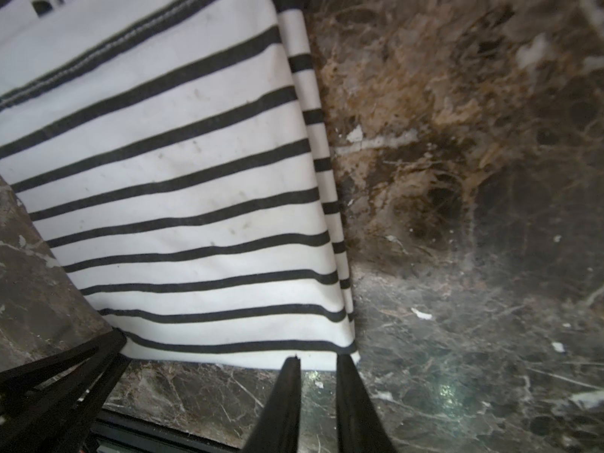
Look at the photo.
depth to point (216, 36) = 105 mm.
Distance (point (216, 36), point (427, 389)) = 191 mm.
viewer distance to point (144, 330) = 209 mm.
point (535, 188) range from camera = 90 mm.
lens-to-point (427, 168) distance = 101 mm.
